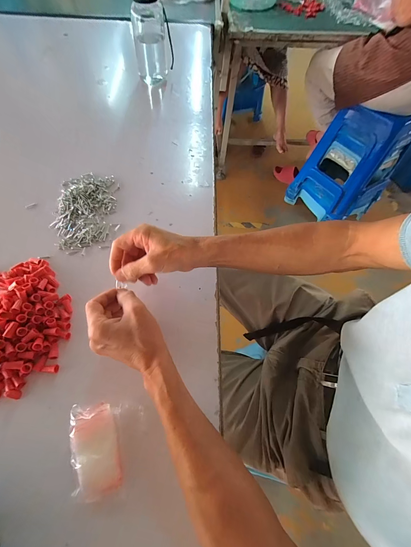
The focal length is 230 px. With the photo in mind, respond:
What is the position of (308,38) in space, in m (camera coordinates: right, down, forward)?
(0.454, -1.040, 1.106)

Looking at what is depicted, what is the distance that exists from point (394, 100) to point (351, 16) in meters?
0.59

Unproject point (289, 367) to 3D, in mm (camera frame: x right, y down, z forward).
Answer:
(153, 177, 437)

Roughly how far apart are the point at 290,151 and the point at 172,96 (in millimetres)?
1294

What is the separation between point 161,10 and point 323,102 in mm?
990

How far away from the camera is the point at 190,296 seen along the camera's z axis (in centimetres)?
39.7

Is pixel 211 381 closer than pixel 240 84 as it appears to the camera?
Yes

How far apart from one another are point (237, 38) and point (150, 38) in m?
0.56

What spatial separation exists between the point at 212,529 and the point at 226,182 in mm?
1721

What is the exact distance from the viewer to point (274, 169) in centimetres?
174.4

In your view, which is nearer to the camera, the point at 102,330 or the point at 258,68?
the point at 102,330

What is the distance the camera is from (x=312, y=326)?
0.46 metres

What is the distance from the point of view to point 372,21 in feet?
3.94

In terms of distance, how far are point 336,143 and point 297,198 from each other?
40.0 centimetres

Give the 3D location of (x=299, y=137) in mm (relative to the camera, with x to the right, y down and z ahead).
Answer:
(715, -1038, 1884)

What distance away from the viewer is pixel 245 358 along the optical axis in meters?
0.53

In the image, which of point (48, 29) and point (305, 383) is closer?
point (305, 383)

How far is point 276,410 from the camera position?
16.09 inches

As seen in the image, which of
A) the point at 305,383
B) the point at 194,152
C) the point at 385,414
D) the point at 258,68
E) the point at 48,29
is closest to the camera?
the point at 385,414

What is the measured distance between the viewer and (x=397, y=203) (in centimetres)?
178.8

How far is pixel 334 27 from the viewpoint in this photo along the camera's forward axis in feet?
3.98

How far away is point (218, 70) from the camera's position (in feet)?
4.05

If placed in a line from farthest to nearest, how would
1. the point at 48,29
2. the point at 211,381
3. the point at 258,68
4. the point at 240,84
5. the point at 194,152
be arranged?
the point at 240,84 → the point at 258,68 → the point at 48,29 → the point at 194,152 → the point at 211,381
